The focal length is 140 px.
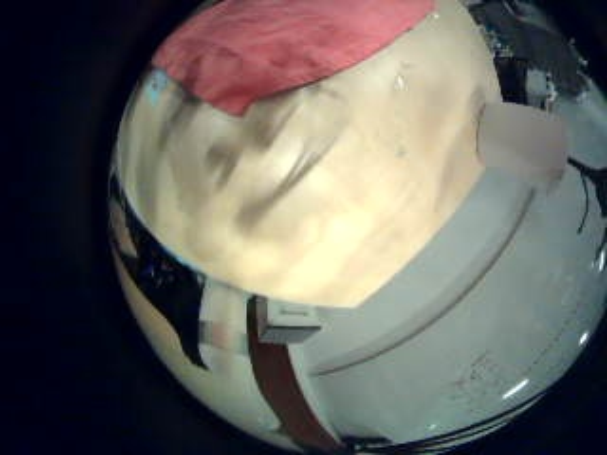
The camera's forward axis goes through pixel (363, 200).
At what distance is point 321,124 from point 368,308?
0.976m

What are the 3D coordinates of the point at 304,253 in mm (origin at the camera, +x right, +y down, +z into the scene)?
(-91, 81, 200)

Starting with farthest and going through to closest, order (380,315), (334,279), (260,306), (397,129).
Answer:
(260,306) → (380,315) → (334,279) → (397,129)

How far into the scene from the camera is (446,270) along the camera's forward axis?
0.625m

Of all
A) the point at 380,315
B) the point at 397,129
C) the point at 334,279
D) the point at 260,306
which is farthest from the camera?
the point at 260,306

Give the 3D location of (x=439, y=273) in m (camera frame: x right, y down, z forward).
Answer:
(0.391, 0.385, 0.638)

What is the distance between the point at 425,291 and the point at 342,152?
793mm

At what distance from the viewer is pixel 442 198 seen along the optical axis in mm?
291

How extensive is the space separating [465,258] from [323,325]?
1.098 m

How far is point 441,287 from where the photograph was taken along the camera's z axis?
0.598 metres

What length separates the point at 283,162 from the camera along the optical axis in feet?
0.445

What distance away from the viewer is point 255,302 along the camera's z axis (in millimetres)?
1051

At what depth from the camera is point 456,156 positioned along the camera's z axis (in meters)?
0.251

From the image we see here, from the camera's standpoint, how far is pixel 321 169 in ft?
0.518

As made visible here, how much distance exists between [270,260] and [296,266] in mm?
44

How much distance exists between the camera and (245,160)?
116mm

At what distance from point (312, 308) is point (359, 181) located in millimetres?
1171

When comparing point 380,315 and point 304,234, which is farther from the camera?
point 380,315

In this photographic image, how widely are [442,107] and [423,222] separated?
0.232 m

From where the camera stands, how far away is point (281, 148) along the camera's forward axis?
0.424ft

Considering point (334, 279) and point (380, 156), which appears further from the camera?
point (334, 279)

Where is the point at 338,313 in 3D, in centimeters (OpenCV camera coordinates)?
(-18.4, 81.4, 84.1)

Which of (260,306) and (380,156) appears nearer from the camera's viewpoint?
(380,156)
